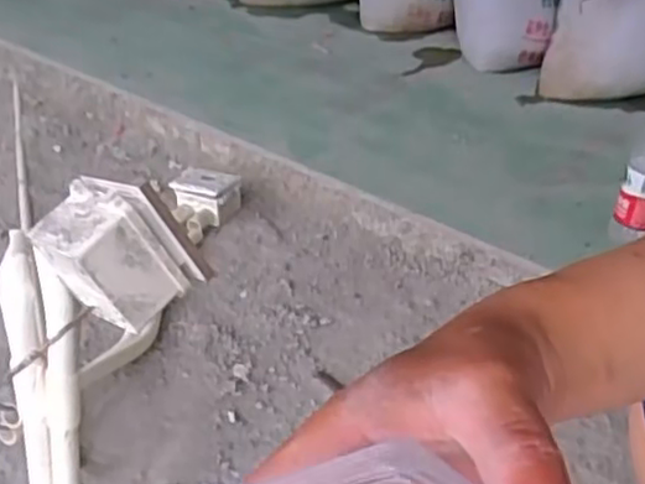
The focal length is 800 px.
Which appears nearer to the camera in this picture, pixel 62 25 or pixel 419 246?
pixel 419 246

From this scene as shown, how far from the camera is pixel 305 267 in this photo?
1162mm

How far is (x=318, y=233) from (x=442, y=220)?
19.3cm

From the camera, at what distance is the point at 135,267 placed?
1.689 ft

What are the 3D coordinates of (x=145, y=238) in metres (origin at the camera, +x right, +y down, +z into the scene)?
(-0.111, -0.002, 0.514)

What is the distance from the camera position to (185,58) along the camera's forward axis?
61.63 inches

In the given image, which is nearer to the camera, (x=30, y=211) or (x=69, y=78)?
(x=30, y=211)

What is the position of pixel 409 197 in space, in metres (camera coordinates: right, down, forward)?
(0.134, -0.069, 1.239)

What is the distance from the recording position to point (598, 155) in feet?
4.41

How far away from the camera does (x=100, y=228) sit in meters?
0.50

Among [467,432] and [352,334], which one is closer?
[467,432]

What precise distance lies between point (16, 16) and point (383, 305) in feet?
3.48

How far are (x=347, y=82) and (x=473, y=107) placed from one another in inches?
9.78

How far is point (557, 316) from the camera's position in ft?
1.02

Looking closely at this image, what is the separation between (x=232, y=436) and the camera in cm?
89.7

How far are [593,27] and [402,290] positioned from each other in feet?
2.18

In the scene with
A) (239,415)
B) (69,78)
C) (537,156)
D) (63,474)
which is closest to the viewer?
(63,474)

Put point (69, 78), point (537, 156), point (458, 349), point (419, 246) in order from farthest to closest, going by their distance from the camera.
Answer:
point (69, 78)
point (537, 156)
point (419, 246)
point (458, 349)

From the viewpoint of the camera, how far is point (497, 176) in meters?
1.32

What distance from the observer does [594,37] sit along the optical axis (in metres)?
1.45

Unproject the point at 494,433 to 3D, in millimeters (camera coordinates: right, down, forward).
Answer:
(48, 54, 223)

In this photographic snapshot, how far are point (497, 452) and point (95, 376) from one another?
779 mm

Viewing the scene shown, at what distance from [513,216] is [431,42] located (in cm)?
74.8
